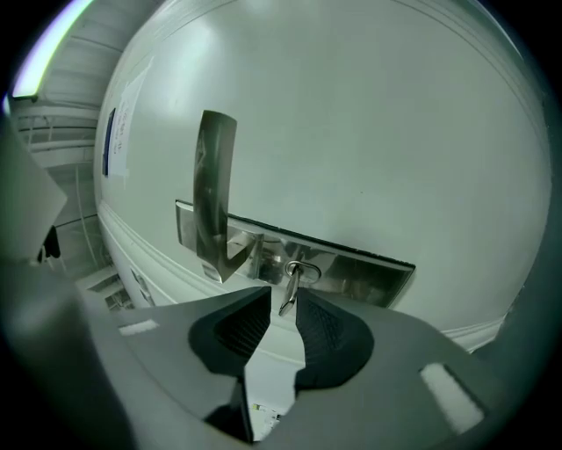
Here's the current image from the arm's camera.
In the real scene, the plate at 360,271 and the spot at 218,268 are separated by 13.5 centimetres, point to point.
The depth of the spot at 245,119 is 11.1 centimetres.
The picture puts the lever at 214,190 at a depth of 8.9 centimetres.
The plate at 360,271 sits 12.1 centimetres from the camera.
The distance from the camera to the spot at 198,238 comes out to 9.0 centimetres.
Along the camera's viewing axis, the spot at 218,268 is 10.0 centimetres out.
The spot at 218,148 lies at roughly 8.0 centimetres from the camera.
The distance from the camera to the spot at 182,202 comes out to 16.2 centimetres.
